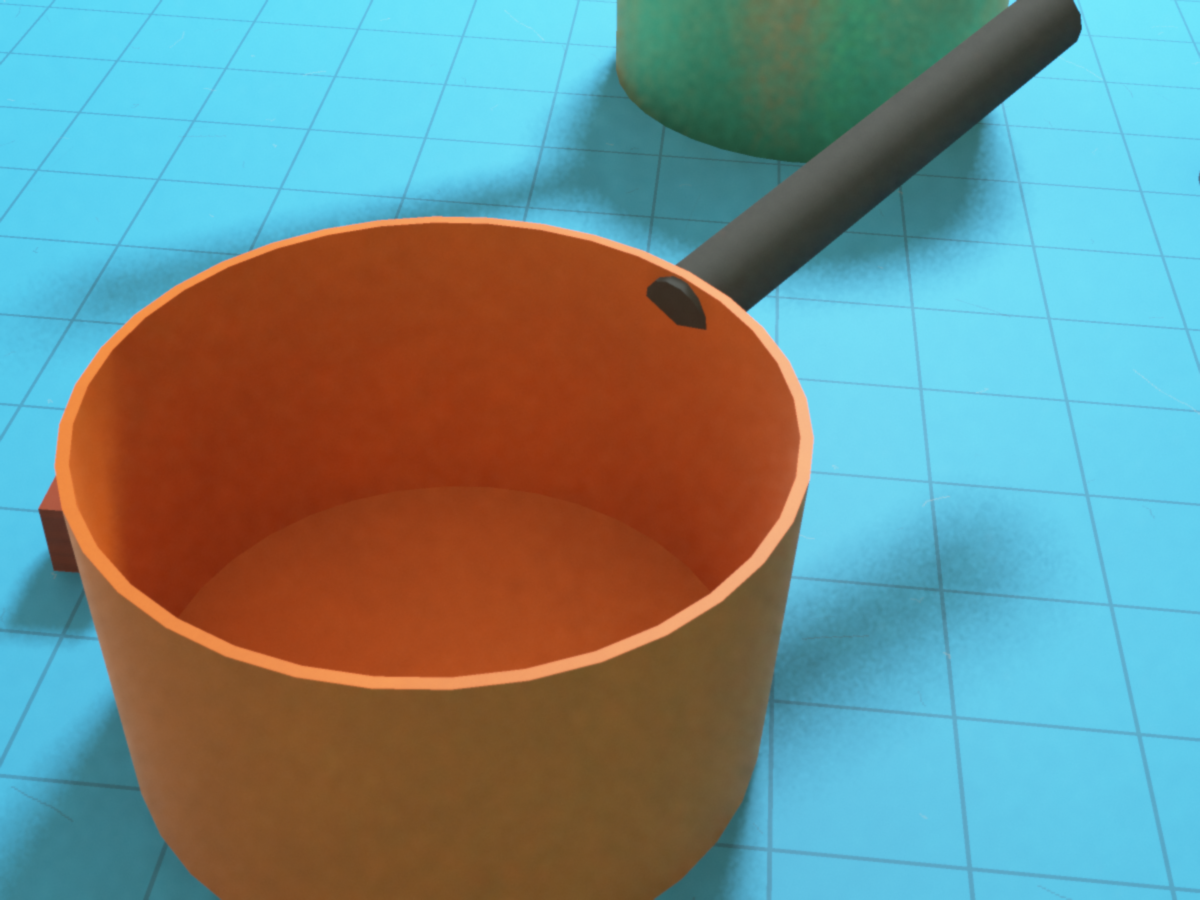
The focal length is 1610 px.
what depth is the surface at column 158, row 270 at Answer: 57.9 centimeters.
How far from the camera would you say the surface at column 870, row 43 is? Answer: 62.1 centimeters.
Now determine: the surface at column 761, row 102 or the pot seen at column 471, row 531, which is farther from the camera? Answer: The surface at column 761, row 102.
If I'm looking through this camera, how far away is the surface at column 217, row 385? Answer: 42.5 centimeters.
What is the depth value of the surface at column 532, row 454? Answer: 47.6 centimeters.
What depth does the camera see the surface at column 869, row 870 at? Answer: 38.8 centimeters.
